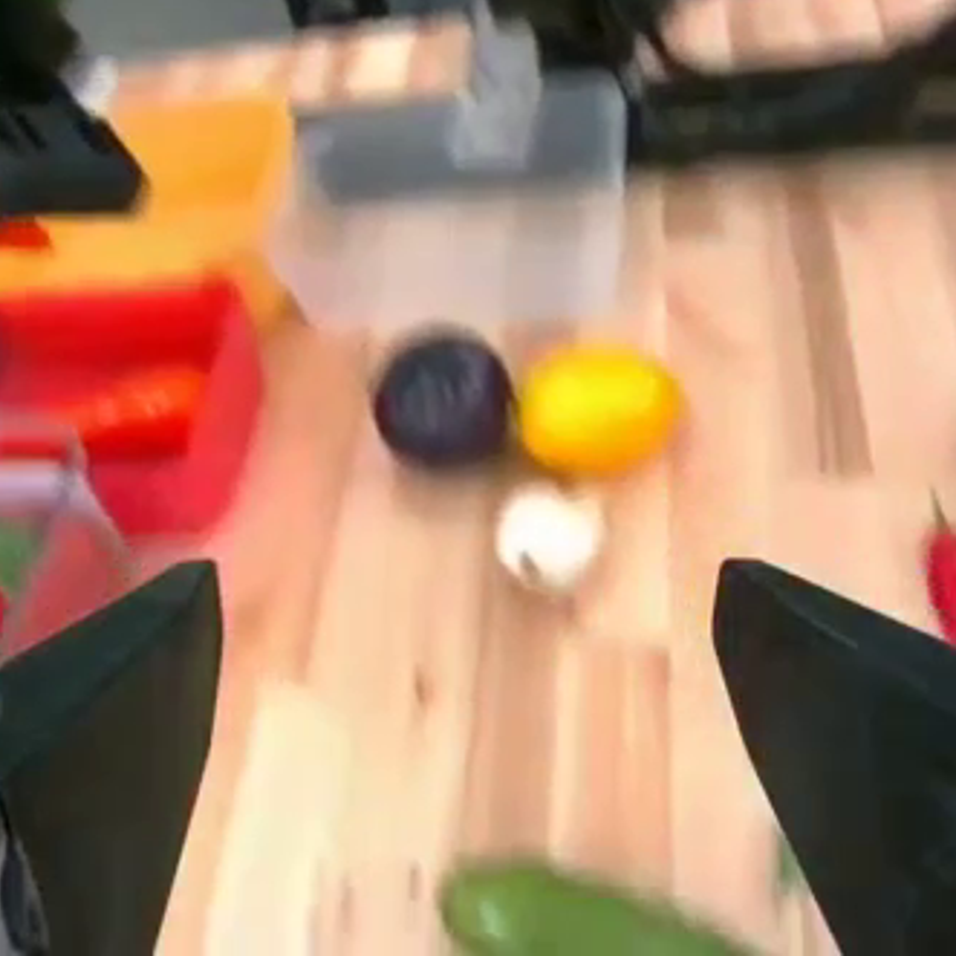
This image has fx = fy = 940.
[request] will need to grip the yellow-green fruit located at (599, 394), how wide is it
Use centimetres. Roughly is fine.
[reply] Approx. 7cm
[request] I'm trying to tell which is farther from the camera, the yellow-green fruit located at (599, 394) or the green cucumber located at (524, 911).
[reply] The yellow-green fruit
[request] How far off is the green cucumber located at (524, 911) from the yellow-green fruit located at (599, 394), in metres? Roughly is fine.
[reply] Approx. 0.21m
